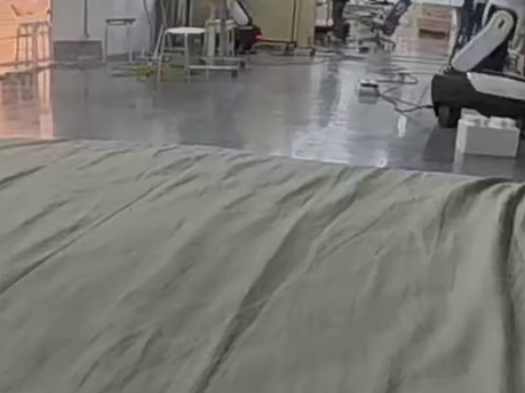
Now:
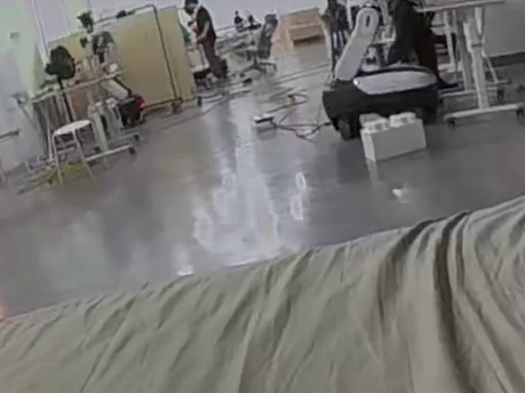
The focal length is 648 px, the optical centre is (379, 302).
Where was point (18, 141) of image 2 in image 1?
[130, 30]
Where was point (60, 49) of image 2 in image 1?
out of view
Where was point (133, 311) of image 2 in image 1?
[201, 163]
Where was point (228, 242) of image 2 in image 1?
hidden
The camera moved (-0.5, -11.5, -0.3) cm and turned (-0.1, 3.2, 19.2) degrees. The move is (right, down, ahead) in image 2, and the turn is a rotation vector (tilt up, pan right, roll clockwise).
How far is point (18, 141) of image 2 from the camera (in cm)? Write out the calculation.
Same point in image 1: (130, 30)
Lens distortion: too large to triangulate
Depth by eye ≈ 604.1 cm
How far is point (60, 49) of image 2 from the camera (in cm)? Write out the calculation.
Same point in image 1: out of view, so can't triangulate
Depth by eye ≈ 555.5 cm
